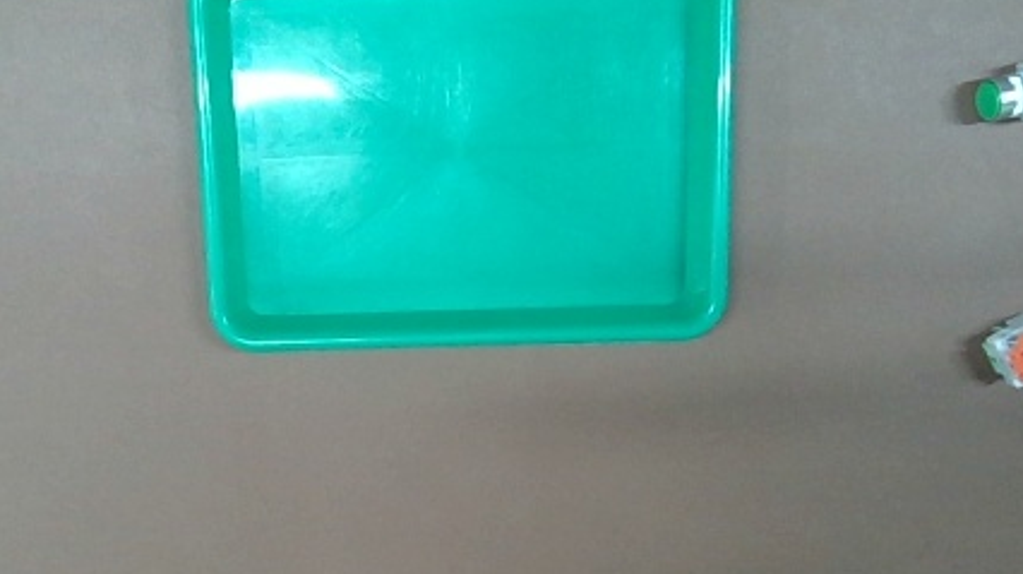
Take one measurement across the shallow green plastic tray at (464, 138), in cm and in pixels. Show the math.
Real size ≈ 33.5 cm
Opposite edges: (202, 152), (728, 133)
Size in pixels = √((728 - 202)² + (152 - 133)²) = 526 px
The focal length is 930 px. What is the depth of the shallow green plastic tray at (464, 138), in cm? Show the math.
Distance = focal length · real size / size in pixels = 930 · 33.5 / 526 = 59.2 cm
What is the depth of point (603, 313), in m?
0.623
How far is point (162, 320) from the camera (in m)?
0.643
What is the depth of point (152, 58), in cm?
61.0
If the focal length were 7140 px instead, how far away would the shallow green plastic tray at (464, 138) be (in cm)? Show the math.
Distance = focal length · real size / size in pixels = 7140 · 33.5 / 526 = 454.7 cm
